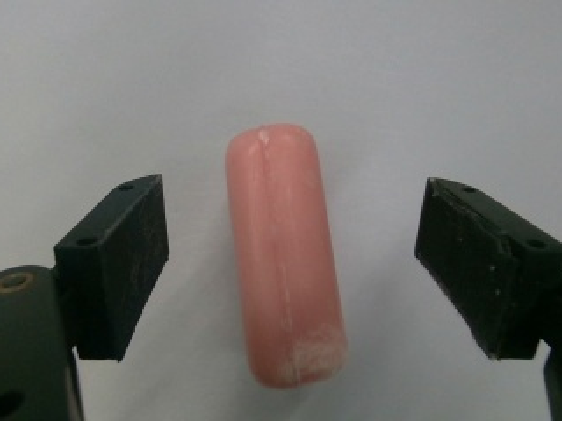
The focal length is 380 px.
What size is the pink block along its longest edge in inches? That's around 3 inches.
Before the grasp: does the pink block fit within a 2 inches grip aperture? yes
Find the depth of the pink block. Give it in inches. Close to 4 inches.
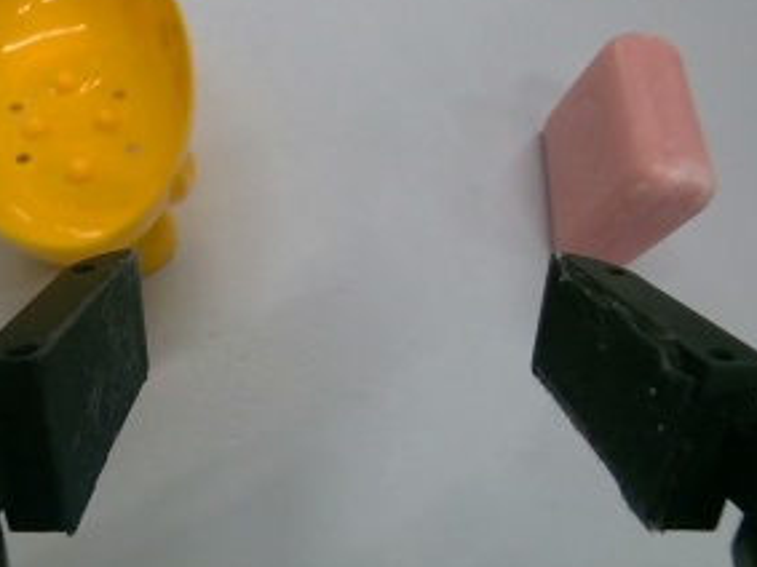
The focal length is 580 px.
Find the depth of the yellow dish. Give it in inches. Close to 7 inches.
